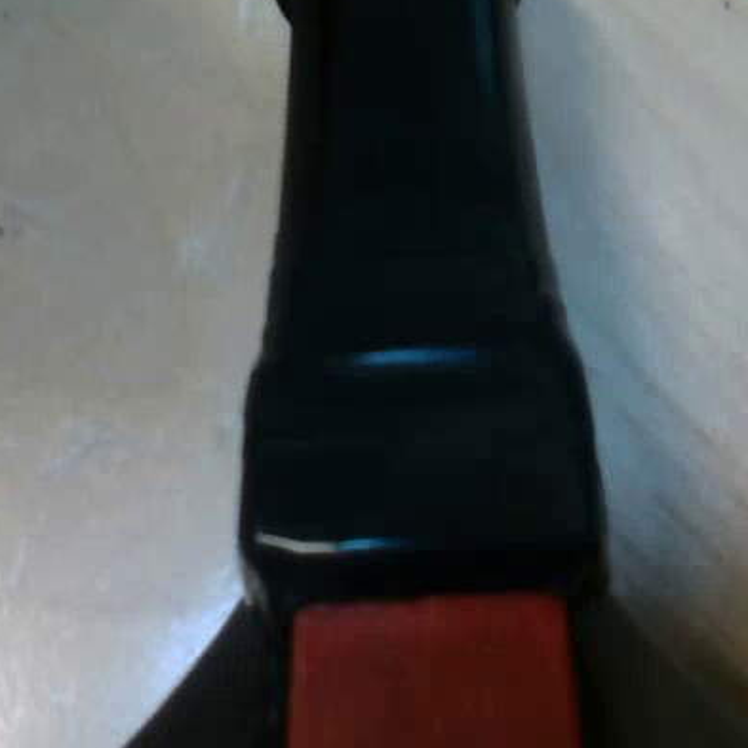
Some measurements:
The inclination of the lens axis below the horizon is 76°.
